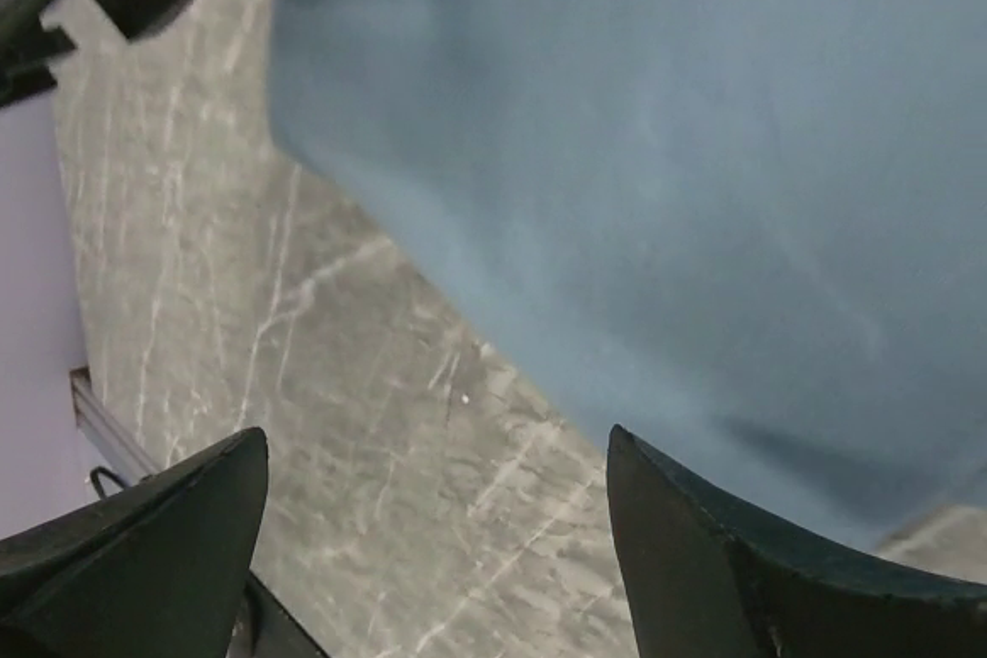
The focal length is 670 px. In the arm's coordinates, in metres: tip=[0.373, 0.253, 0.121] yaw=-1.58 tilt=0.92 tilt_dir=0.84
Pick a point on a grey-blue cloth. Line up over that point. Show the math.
Grey-blue cloth: at (691, 178)
Going straight down, the gripper lands at: (664, 348)
Offset right in the image ≈ 0.002 m
Offset up in the image ≈ 0.054 m
Image right, in the arm's axes = (cos(yaw), sin(yaw)) = (cos(-1.58), sin(-1.58)) = (-0.009, -1.000)
Image up, in the arm's axes = (-sin(yaw), cos(yaw)) = (1.000, -0.009)
Move = offset right * image right + offset up * image up = 0.002 * (-0.009, -1.000) + 0.054 * (1.000, -0.009) = (0.054, -0.002) m
Goal = tip + move = (0.373, 0.253) + (0.054, -0.002) = (0.427, 0.251) m
Length of the move = sqrt(0.054^2 + (-0.002)^2) = 0.054 m
Lined up before the move (within 0.02 m)? 0.054 >= 0.02, so no
